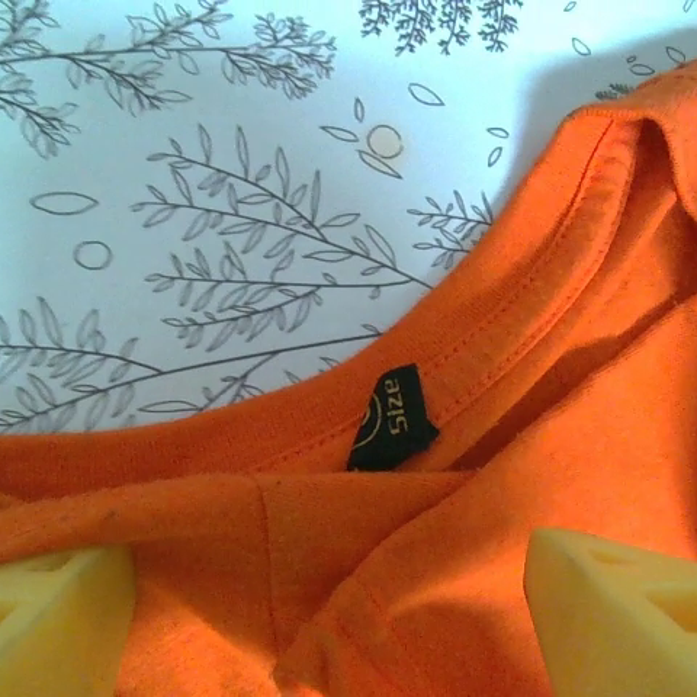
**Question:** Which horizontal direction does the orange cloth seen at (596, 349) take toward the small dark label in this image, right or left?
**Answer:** left

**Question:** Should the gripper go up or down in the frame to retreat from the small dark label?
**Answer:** down

